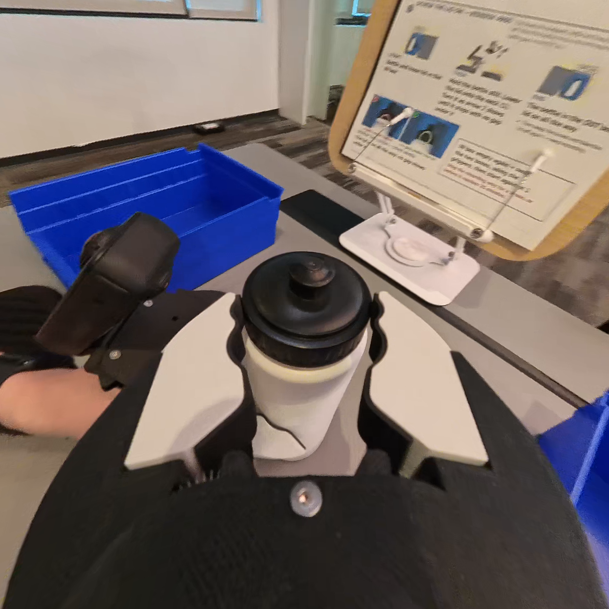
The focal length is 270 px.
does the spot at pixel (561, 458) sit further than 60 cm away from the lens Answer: no
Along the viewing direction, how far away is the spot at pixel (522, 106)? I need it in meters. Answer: 0.273 m
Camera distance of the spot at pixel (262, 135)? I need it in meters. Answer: 2.769 m
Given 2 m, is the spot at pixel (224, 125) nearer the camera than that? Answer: no
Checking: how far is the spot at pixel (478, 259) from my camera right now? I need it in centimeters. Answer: 167.7 cm
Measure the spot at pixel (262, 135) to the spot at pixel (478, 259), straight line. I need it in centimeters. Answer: 233.7 cm
